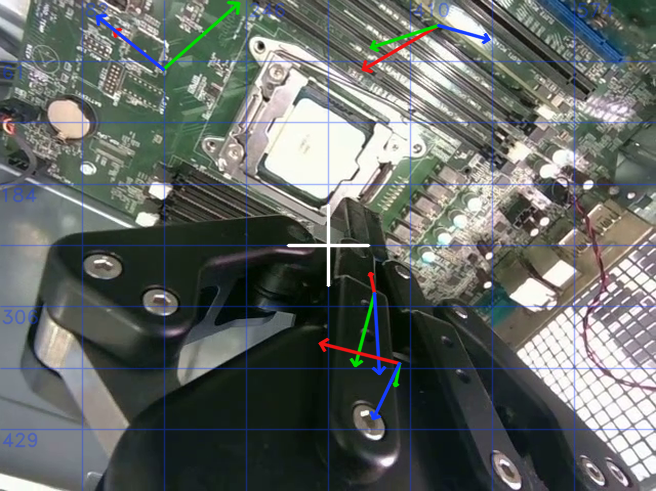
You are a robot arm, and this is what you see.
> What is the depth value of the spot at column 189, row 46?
193 millimeters
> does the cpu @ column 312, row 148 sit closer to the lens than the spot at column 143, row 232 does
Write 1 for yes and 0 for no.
0
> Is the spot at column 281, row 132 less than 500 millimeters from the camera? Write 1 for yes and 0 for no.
1
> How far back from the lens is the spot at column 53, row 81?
200 millimeters
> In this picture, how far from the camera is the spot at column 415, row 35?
190 millimeters
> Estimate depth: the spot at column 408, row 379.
87 millimeters
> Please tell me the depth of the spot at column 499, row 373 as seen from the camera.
100 millimeters
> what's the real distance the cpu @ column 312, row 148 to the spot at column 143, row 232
139 millimeters
